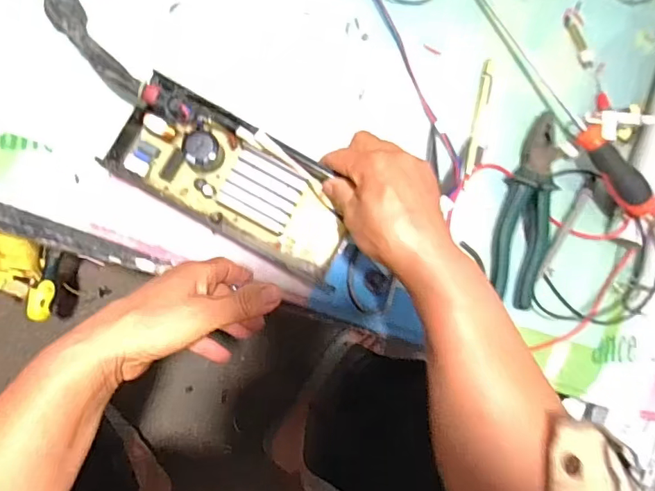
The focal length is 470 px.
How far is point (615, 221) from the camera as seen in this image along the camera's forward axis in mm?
482

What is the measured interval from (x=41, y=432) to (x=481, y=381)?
0.259 meters

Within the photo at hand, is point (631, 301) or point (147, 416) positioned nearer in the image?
point (631, 301)

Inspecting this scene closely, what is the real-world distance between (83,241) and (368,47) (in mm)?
318

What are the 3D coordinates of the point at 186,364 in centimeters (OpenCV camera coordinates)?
(-20.9, 17.7, 71.7)

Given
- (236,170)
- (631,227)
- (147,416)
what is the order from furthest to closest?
1. (147,416)
2. (631,227)
3. (236,170)

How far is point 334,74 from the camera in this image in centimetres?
44.9

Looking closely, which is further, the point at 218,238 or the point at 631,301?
the point at 631,301

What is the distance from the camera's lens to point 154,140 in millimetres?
413

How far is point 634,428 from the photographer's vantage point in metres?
0.692

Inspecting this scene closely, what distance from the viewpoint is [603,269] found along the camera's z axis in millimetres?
500

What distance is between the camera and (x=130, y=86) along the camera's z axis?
37.0 centimetres

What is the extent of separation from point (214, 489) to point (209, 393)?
137 mm

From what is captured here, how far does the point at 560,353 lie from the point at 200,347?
0.371 m

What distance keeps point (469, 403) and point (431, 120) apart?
0.271 meters

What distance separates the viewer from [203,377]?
2.371 ft

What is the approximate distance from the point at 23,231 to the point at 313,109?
0.915 ft

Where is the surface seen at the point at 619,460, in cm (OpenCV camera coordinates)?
(17.4, 12.7, 27.9)

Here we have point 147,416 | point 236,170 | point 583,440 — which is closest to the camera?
point 583,440

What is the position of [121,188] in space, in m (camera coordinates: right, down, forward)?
(-0.182, -0.051, 0.421)

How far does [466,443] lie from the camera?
295 mm

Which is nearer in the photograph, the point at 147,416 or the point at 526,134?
the point at 526,134

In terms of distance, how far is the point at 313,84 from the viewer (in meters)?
0.446
